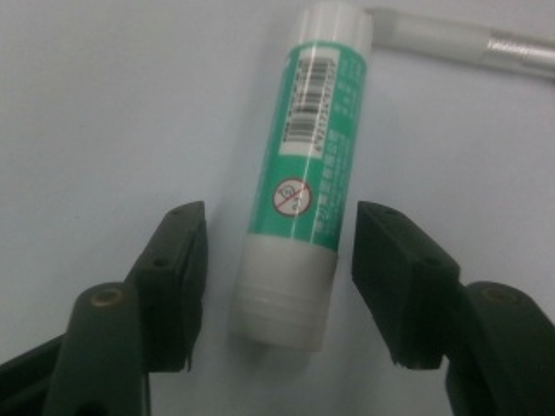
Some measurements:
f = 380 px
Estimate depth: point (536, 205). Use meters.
I'd estimate 0.130 m.
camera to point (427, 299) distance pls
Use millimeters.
It's about 72 mm away.
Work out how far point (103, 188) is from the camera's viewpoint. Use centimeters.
11.4 cm from the camera.
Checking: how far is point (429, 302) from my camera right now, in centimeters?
It's 7.2 cm away.
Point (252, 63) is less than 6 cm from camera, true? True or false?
false
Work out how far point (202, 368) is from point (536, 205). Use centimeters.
Approximately 11.9 cm.
